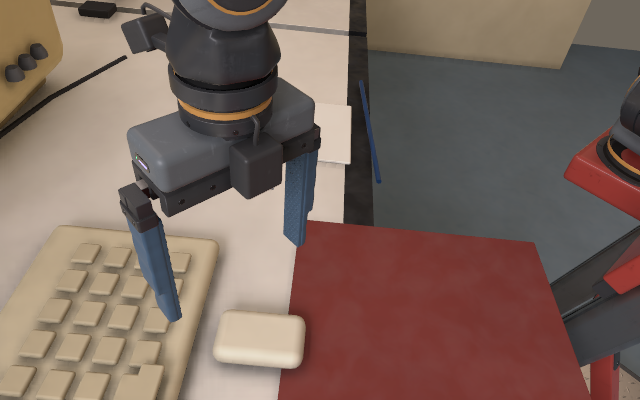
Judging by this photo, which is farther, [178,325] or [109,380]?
[178,325]

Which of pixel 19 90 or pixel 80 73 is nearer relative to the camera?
pixel 19 90

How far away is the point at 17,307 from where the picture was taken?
58.2 centimetres

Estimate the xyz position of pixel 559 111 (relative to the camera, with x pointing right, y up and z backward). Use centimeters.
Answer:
(128.9, 47.6, -257.0)

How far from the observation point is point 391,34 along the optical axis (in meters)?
2.859

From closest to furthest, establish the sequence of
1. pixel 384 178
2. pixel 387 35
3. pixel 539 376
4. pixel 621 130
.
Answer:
pixel 539 376 < pixel 621 130 < pixel 384 178 < pixel 387 35

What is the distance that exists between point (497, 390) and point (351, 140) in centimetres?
52.6

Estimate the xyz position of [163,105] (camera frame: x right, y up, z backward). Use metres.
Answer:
(-0.321, 0.194, -0.979)

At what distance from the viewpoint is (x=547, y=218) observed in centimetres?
193.1

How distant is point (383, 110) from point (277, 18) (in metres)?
1.174

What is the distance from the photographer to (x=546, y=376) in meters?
0.598

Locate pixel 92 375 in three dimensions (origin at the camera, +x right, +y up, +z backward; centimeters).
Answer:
(-24.8, -19.1, -52.0)

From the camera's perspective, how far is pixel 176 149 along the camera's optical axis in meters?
0.297

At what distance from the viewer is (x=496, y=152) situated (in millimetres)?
2241

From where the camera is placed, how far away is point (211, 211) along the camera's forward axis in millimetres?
768

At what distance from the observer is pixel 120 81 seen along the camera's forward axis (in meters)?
1.034

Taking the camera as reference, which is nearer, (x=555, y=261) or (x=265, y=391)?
(x=265, y=391)

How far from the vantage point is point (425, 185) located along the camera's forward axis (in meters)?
2.021

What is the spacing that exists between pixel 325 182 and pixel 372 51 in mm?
2275

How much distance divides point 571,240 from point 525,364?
1.431m

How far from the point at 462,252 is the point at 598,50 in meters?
3.164

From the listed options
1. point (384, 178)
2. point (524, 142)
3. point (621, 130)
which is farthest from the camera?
point (524, 142)

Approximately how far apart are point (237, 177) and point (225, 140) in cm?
2.7
